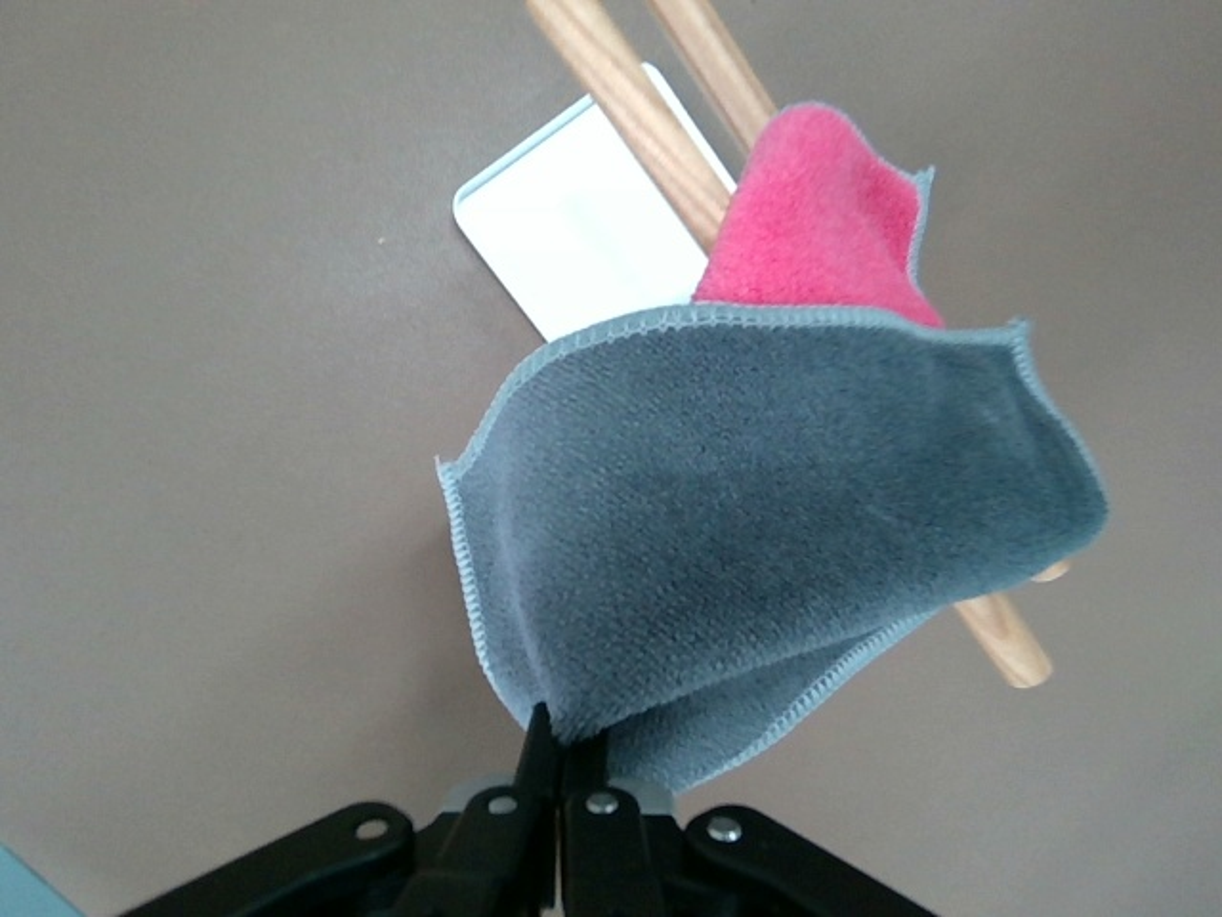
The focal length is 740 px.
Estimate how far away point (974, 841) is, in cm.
37.4
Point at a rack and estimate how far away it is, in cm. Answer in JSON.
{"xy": [573, 211], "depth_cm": 30.2}
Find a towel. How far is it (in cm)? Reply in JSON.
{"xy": [785, 518], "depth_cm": 14.5}
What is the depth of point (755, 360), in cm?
14.7
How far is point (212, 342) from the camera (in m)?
0.283
